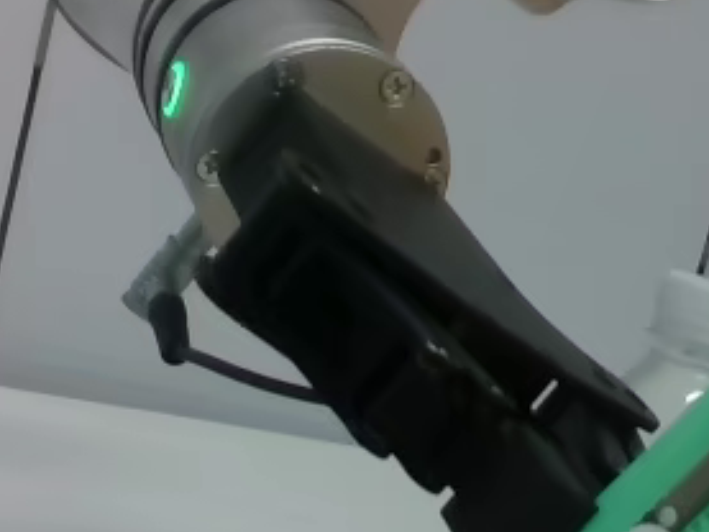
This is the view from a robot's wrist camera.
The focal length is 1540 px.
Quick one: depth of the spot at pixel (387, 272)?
0.29 m.
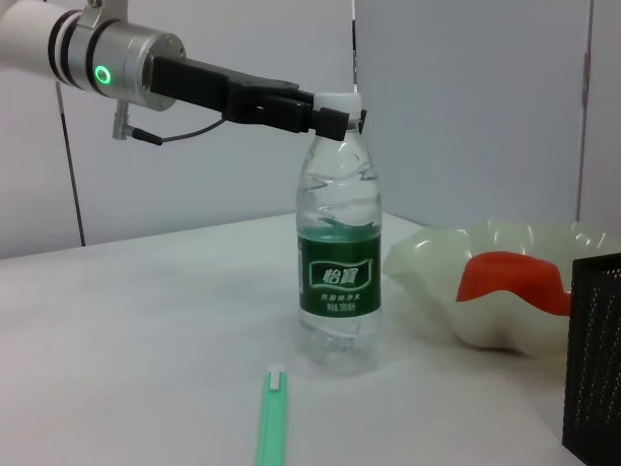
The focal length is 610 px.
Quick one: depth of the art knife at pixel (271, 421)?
0.37 m.
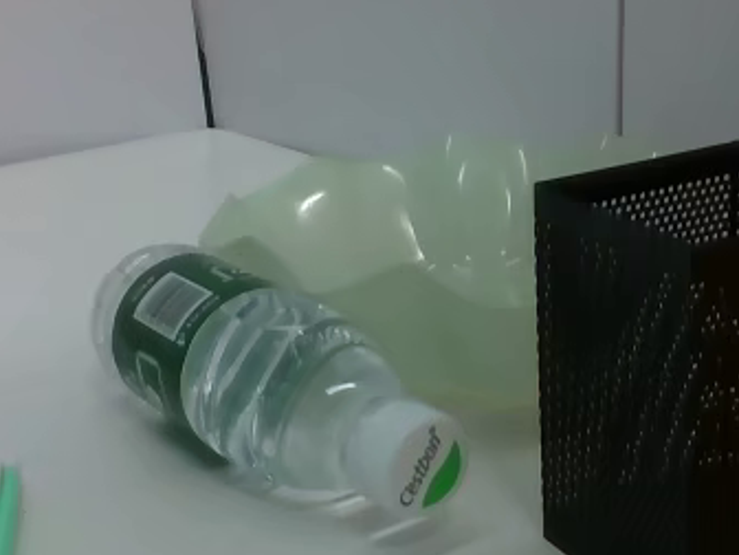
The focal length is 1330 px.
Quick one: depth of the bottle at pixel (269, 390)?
0.41 m.
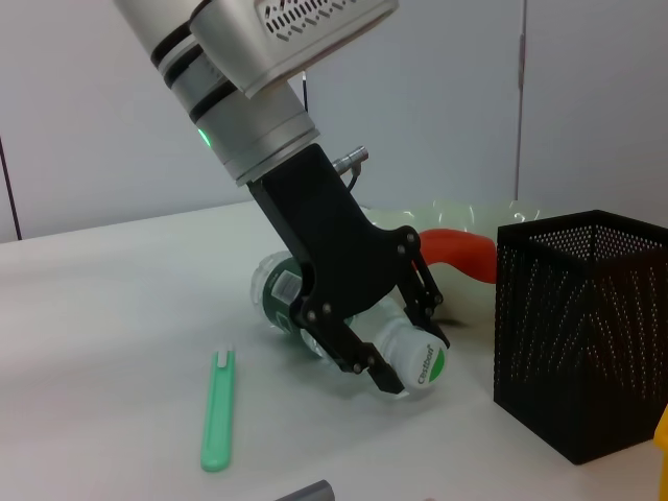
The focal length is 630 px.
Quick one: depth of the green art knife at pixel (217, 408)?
0.38 m.
